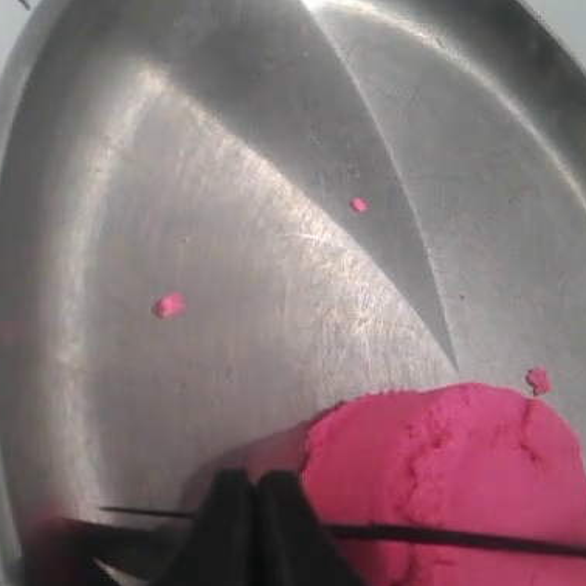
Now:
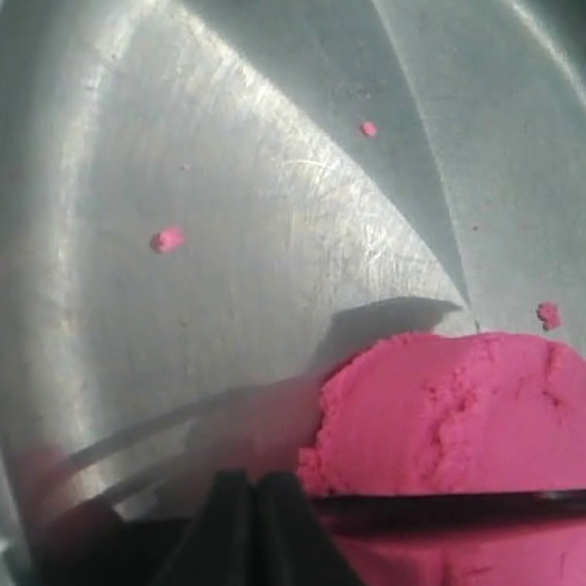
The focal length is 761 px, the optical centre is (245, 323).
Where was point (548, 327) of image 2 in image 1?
[537, 392]
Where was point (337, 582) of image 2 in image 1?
on the gripper
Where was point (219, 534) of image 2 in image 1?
on the gripper
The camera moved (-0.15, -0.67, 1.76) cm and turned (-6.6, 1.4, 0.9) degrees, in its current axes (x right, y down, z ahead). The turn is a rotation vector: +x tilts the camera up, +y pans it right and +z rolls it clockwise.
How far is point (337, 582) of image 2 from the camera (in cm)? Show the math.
In image 1: it moves with the camera, so can't triangulate
Depth ≈ 8.4 cm
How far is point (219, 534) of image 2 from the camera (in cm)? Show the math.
In image 1: it moves with the camera, so can't triangulate
Depth ≈ 9.4 cm
